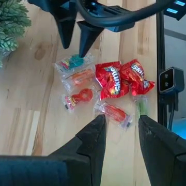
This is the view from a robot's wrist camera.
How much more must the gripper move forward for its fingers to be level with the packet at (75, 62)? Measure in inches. roughly 9.2 inches
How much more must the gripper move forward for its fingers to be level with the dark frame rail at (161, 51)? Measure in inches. roughly 12.5 inches
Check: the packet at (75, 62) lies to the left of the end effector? yes
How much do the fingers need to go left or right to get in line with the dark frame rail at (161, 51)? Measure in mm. 117 millimeters right
